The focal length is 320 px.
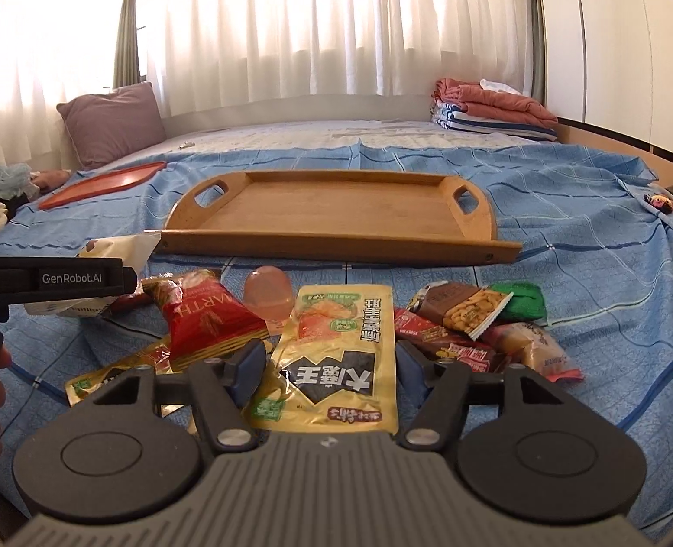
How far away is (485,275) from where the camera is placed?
25.2 centimetres

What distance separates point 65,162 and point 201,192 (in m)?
1.271

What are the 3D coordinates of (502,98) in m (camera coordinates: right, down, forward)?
(0.732, -0.758, 1.129)

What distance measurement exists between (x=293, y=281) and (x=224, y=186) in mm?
260

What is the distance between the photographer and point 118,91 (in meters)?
1.155

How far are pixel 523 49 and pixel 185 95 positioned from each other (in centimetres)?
195.2

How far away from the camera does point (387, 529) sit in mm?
35

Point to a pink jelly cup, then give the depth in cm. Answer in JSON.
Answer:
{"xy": [267, 294], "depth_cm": 20.8}

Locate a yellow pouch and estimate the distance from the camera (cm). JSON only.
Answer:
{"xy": [338, 354], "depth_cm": 13.7}

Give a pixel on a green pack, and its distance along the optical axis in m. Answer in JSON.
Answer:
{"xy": [520, 301], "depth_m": 0.183}

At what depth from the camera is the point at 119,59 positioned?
1.170 meters

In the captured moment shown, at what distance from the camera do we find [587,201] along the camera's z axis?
0.452 meters

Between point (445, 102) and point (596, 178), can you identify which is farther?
point (445, 102)

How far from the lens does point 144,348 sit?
0.183m

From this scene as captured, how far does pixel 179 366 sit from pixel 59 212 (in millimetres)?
633

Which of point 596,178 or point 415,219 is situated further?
point 596,178

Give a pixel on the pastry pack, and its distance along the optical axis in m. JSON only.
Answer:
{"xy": [117, 247], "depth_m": 0.197}

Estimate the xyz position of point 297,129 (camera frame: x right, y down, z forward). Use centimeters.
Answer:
(-16.5, -61.2, 127.7)

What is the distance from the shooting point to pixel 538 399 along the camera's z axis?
2.75 inches

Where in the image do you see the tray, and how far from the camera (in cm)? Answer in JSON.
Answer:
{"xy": [334, 207], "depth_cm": 38.8}

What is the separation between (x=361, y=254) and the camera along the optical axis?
28.2 cm

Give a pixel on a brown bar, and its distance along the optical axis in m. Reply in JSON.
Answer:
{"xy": [459, 306], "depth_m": 0.190}
